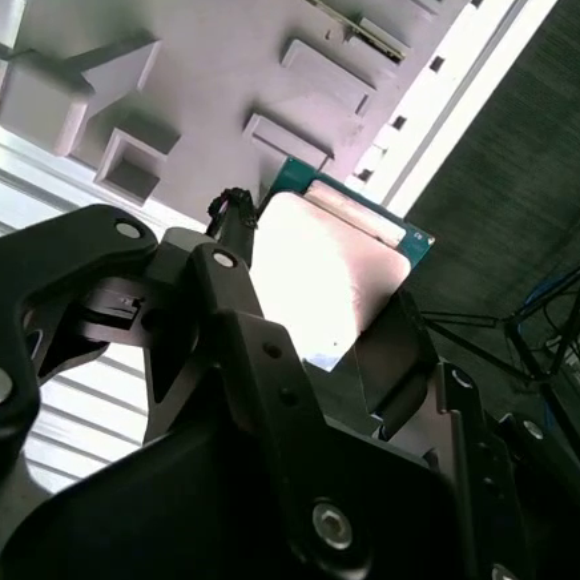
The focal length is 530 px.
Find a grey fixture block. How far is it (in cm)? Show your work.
Pixel: (323, 73)
Edges: (287, 51), (367, 103)
Size in the image = √((367 − 287)² + (103 − 51)²) = 95 px
True size ≈ 5.6 cm
Depth = focal length × true size / size in the image = 530 × 5.6 / 95 = 31.2 cm
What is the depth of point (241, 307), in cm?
9.7
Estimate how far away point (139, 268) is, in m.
0.103
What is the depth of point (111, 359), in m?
0.446
